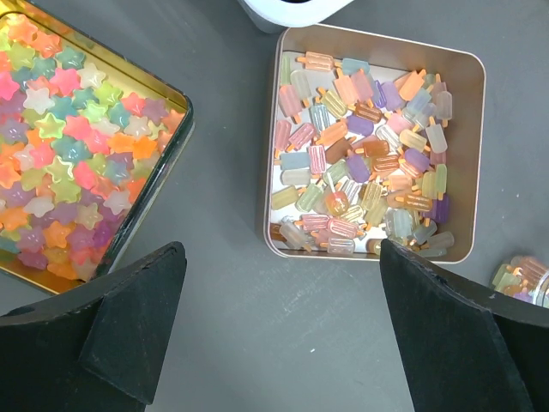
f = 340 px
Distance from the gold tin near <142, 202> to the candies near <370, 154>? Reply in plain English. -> I get 0.206 metres.
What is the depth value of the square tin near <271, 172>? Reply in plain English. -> Around 0.250 metres.
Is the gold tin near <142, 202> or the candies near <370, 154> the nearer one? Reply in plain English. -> I'd say the gold tin.
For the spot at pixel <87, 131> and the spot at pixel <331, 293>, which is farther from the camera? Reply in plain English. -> The spot at pixel <331, 293> is further.
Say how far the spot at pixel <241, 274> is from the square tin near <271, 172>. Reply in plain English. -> About 0.107 metres.
